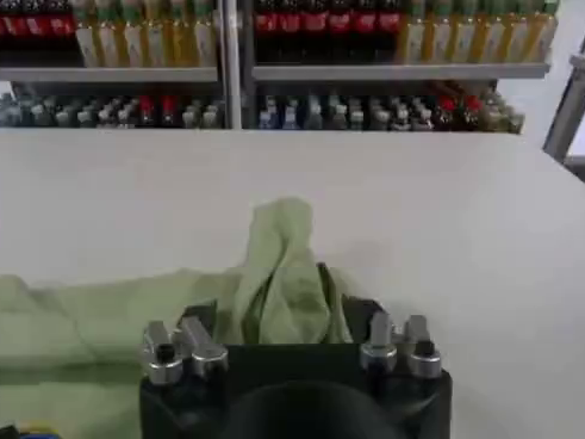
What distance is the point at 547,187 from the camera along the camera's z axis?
452mm

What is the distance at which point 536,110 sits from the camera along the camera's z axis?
176.5cm

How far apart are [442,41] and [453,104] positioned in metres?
0.21

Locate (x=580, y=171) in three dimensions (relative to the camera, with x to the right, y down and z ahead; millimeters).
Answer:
(1486, -248, 2103)

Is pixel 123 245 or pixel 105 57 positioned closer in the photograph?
pixel 123 245

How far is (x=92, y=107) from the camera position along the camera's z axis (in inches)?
53.35

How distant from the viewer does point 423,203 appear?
420mm

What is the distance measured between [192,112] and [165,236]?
105.2 cm

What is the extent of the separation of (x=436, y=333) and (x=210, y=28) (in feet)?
3.80

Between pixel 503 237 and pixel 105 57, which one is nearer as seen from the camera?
pixel 503 237

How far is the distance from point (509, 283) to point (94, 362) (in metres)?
0.31

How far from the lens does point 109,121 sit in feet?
4.25

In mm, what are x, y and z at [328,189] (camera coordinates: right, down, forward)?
(39, -33, 441)

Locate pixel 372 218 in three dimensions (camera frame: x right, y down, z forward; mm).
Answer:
(78, 0, 393)

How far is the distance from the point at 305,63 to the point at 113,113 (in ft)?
2.20

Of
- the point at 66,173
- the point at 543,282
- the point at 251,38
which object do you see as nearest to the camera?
the point at 543,282

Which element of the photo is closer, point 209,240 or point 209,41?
point 209,240

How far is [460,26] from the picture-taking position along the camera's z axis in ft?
3.85

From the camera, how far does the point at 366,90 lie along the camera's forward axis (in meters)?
1.47

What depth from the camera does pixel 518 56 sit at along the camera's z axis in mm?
1224

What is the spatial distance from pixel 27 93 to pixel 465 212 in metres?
1.66

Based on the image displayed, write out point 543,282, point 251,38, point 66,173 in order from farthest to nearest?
point 251,38, point 66,173, point 543,282

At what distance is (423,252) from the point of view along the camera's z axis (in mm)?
350
